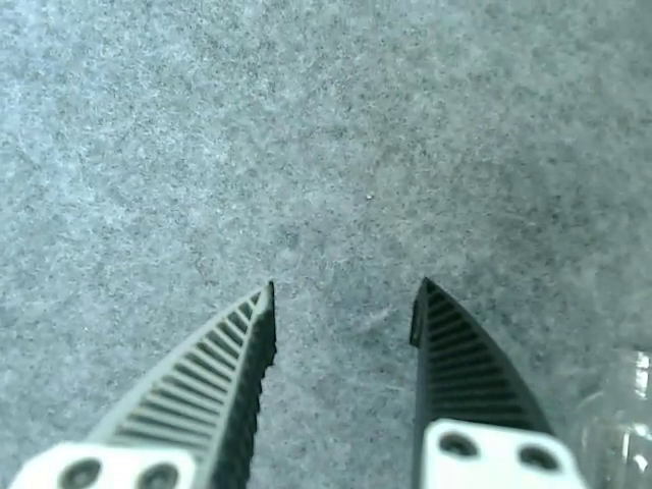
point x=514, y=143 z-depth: 17.4 cm.
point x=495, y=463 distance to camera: 7.1 cm.
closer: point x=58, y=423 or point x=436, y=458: Point x=436, y=458.
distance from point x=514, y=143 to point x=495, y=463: 13.4 cm.
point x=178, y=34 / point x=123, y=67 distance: 2.4 cm.
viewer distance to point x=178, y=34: 17.3 cm.
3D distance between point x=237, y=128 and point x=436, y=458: 13.6 cm.
